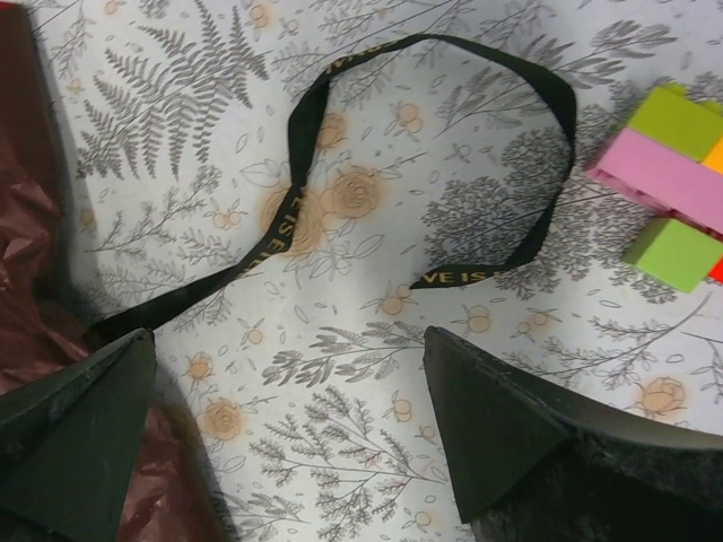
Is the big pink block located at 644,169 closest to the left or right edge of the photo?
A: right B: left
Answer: A
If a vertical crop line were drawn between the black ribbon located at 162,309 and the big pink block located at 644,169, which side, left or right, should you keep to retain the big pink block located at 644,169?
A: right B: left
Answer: A
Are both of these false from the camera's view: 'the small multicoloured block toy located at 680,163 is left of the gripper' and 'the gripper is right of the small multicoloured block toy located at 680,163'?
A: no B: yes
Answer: B
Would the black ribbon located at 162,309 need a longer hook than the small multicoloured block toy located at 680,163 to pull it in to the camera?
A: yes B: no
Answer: A
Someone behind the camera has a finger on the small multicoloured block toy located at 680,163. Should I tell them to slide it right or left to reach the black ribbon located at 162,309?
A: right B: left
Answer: B
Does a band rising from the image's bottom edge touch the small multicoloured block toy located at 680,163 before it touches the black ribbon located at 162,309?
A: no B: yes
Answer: A
